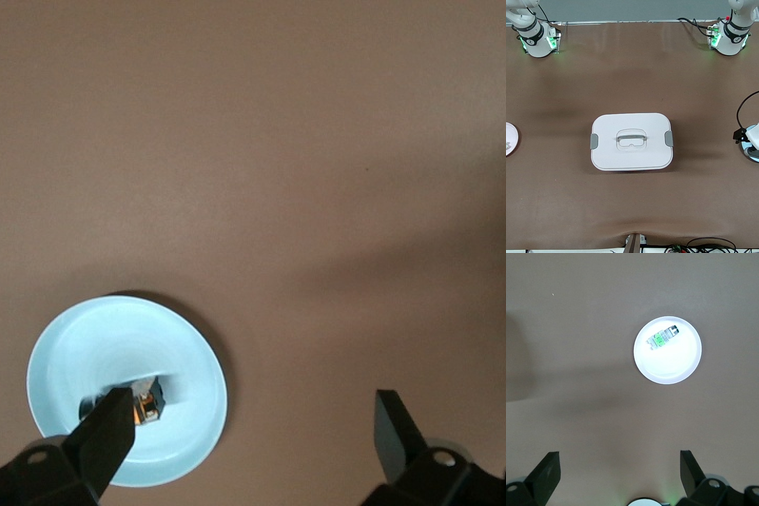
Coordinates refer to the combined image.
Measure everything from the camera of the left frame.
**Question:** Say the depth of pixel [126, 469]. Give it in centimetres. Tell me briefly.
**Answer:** The depth of pixel [126, 469] is 39.5cm.

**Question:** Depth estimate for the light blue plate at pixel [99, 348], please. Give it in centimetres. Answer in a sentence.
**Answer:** The light blue plate at pixel [99, 348] has a depth from the camera of 38.3cm.

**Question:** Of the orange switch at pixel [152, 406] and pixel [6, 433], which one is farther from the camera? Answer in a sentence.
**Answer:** Of pixel [6, 433] and the orange switch at pixel [152, 406], the more distant from the viewpoint is pixel [6, 433].

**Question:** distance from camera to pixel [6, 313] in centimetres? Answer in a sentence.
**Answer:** From where the picture was taken, pixel [6, 313] is about 39.5cm away.

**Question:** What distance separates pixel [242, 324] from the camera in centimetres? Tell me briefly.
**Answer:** From the viewpoint of this photo, pixel [242, 324] is 37.1cm away.

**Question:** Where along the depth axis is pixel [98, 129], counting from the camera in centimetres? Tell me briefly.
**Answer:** Looking through the camera, pixel [98, 129] is about 35.8cm away.

